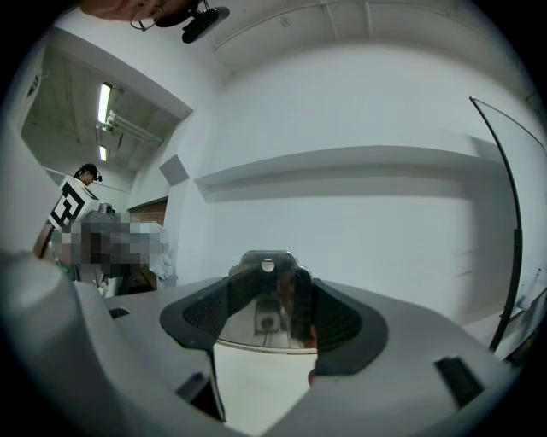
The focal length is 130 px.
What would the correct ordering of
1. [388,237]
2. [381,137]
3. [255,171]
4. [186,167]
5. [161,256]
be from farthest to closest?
[186,167]
[255,171]
[161,256]
[388,237]
[381,137]

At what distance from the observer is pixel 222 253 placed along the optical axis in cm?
82.2

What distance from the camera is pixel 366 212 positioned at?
0.519 metres

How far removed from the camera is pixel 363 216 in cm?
52.1

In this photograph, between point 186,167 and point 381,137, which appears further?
point 186,167

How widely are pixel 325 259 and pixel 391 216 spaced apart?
0.366 meters

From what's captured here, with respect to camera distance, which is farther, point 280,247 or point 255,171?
point 255,171

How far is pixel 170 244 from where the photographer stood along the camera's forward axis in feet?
2.742

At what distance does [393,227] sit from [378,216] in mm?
88

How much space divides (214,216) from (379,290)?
108.6 cm

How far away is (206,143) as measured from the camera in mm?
937

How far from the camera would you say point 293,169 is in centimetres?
69.6

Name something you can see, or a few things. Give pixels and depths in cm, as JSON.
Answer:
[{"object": "clip", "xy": [267, 294], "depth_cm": 7.8}]

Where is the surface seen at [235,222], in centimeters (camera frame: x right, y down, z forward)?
(-25.7, 4.5, 82.4)

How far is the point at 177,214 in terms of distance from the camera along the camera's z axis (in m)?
0.857

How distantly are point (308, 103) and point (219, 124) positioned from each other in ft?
2.521

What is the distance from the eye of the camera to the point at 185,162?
2.701 feet

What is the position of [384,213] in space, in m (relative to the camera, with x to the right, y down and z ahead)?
(0.496, -0.008, 0.482)
